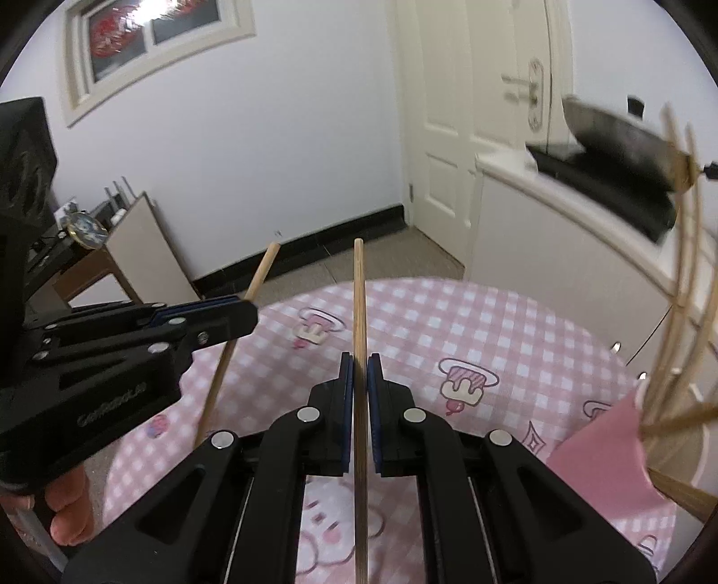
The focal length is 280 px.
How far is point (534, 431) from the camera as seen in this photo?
16.5cm

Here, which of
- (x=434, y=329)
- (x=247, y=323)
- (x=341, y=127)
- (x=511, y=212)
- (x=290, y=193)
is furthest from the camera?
(x=290, y=193)

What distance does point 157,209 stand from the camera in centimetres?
110.5

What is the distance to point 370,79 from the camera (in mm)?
1130

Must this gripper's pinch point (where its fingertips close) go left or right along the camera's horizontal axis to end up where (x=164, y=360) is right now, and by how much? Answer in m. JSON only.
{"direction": "left", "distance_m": 0.058}

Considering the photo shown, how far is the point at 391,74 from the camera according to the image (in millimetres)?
1141

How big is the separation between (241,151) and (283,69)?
459 mm

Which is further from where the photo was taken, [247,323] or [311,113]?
[311,113]

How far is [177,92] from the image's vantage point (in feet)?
2.68

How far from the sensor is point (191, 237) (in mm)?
1285

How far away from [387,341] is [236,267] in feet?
4.76

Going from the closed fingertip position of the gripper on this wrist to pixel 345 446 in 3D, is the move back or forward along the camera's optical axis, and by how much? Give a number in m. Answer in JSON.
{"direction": "back", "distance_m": 0.057}

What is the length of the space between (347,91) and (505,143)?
0.83 meters

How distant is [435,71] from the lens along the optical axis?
2.934ft

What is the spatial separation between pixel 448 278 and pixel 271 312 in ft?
3.85

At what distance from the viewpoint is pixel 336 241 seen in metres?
1.66

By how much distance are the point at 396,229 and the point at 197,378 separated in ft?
5.22

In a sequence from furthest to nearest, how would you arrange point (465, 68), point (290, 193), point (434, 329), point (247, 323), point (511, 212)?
point (290, 193) → point (465, 68) → point (511, 212) → point (434, 329) → point (247, 323)

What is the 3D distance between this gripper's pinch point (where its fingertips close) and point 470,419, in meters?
0.12

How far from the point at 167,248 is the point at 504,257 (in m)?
1.39

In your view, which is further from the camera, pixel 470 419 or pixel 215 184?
pixel 215 184

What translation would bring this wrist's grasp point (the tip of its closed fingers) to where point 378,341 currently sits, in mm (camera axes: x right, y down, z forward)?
(19, 8, 125)

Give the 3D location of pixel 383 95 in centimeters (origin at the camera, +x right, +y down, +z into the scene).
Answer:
(14.0, -106.2, 120.9)

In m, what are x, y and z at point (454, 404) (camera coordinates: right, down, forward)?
(0.077, 0.088, 0.198)

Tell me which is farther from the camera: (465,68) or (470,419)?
(465,68)

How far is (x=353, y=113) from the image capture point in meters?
1.23

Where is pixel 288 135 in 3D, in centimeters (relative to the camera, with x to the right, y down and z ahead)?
(-34.3, -78.3, 119.0)
